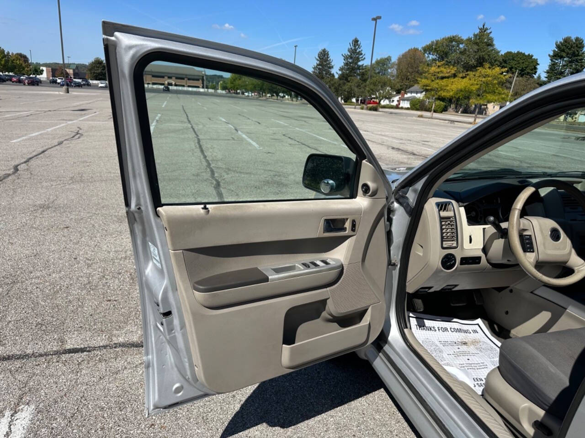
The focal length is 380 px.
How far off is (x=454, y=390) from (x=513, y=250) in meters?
0.95

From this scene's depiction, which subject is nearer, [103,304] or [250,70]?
[250,70]

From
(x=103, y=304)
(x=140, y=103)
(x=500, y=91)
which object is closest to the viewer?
(x=140, y=103)

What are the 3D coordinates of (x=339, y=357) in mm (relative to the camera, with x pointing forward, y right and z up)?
(2654, 330, -965)

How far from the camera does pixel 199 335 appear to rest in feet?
5.11

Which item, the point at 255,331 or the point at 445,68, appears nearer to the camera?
the point at 255,331

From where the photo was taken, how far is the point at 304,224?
5.85 feet

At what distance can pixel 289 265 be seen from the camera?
5.77ft

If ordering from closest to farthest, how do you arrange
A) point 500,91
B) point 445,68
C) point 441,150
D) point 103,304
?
point 441,150
point 103,304
point 500,91
point 445,68

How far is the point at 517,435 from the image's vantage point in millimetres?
1734

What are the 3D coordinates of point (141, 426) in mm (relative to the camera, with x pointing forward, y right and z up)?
(2072, -821, -1132)

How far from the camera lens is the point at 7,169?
7180 millimetres

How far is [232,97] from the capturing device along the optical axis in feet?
5.70

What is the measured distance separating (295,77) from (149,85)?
617 millimetres

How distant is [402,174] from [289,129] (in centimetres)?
105

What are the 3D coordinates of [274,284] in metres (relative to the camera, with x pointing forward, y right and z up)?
(1.64, -0.08, -0.29)

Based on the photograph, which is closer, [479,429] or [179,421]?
[479,429]

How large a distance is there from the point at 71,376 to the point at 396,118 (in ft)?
109

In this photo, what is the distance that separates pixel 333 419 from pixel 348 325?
657mm

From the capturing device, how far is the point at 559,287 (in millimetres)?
2561

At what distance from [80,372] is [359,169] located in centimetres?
216

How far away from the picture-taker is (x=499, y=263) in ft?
8.43

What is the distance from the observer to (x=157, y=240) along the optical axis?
156 centimetres
